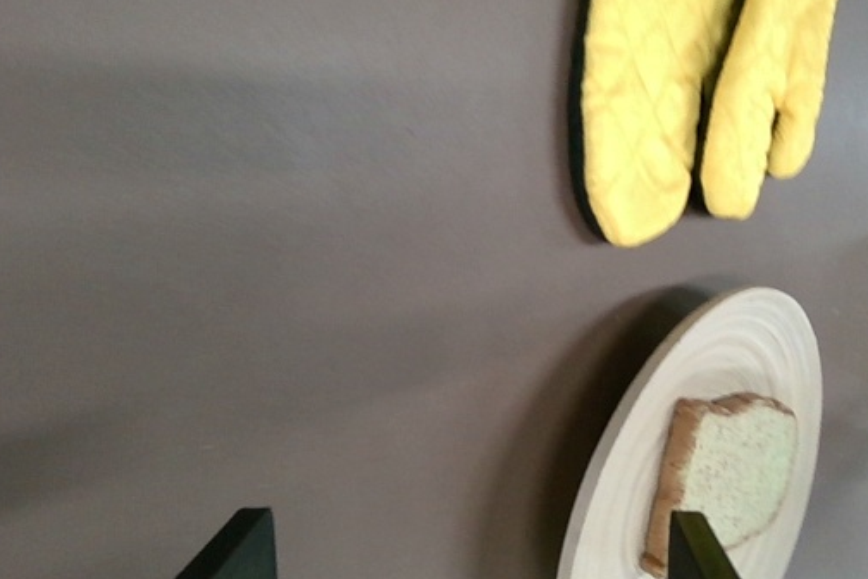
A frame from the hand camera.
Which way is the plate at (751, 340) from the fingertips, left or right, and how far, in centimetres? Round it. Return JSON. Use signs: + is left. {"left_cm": -16}
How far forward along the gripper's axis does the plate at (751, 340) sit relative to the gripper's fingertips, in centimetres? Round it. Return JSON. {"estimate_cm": 26}
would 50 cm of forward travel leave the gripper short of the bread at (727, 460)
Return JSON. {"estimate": false}
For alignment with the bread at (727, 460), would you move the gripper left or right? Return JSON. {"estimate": "right"}
